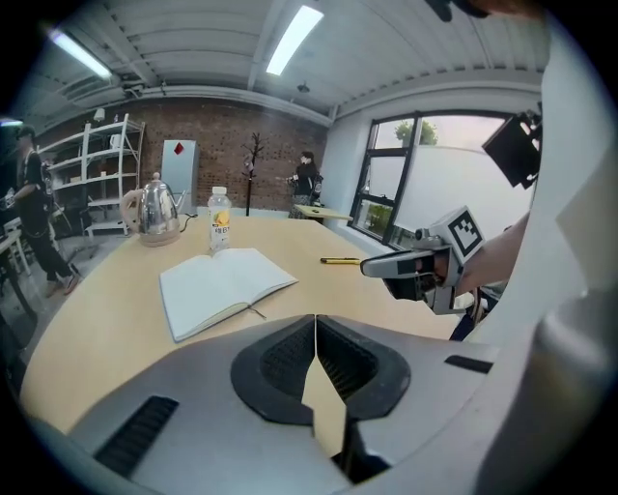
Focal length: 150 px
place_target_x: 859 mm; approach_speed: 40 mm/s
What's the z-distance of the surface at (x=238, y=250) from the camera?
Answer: Roughly 409 mm.
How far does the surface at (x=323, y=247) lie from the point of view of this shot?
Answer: Its depth is about 595 mm.
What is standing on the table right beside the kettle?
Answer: A plastic bottle
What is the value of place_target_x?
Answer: 859 mm
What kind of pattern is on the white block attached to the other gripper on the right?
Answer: It has a black and white square pattern, like a printed marker code.
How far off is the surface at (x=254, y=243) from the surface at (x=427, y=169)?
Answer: Around 2150 mm.
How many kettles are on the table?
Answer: There is one kettle on the table.
